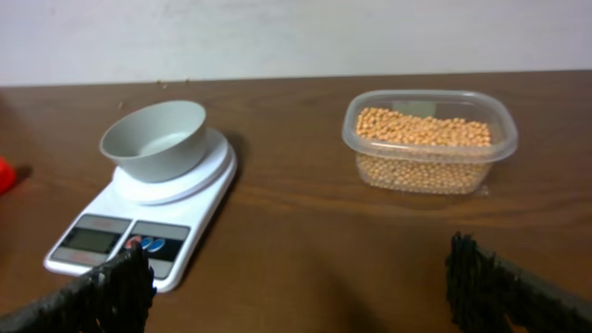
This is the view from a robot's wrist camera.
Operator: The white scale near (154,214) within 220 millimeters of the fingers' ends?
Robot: no
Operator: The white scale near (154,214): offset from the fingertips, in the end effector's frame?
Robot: left by 151 millimeters, down by 112 millimeters, forward by 200 millimeters
